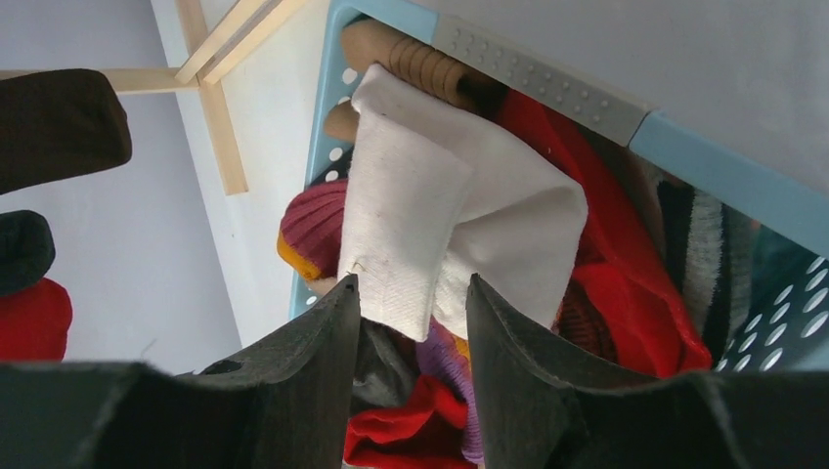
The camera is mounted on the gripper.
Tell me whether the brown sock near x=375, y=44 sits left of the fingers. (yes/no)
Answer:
Yes.
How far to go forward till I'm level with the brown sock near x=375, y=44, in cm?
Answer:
Estimated 9.2 cm.
